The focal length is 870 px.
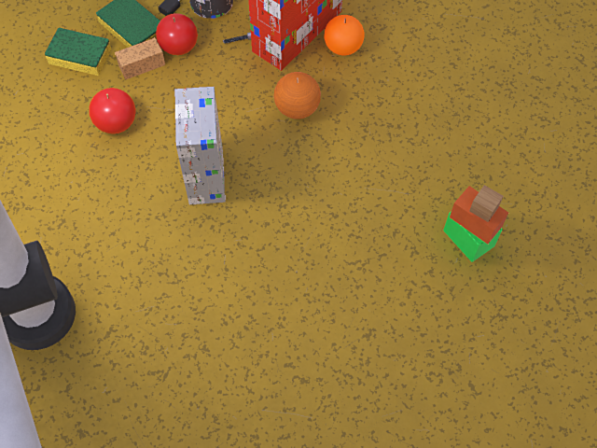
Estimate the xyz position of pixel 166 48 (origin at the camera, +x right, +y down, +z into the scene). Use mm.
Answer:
(-223, -297, 1462)

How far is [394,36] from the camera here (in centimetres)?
152.0

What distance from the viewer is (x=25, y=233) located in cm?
133.7

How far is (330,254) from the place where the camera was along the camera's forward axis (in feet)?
4.34

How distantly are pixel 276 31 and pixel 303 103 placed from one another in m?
0.13

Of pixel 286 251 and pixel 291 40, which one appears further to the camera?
pixel 291 40

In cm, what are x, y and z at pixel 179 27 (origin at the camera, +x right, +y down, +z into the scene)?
(-19.9, -32.8, 144.7)

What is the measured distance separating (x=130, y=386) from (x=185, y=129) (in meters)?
0.37

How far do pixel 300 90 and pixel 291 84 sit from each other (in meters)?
0.02

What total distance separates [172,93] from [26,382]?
1.738ft

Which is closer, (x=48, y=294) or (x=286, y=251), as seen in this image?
(x=48, y=294)

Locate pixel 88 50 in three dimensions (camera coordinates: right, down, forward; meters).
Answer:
(-0.356, -0.293, 1.467)

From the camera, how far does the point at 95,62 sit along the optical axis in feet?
4.78

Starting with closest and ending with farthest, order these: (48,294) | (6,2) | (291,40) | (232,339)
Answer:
1. (48,294)
2. (232,339)
3. (291,40)
4. (6,2)

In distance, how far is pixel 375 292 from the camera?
4.243 ft

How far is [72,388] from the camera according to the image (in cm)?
122.3

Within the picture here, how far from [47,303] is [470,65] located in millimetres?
803

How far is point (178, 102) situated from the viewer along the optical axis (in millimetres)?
1244

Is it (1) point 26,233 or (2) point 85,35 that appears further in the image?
(2) point 85,35

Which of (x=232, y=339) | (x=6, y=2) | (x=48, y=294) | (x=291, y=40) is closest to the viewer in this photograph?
(x=48, y=294)

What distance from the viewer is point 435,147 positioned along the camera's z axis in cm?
141.3

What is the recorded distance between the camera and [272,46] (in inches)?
56.77

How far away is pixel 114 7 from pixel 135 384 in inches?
26.59
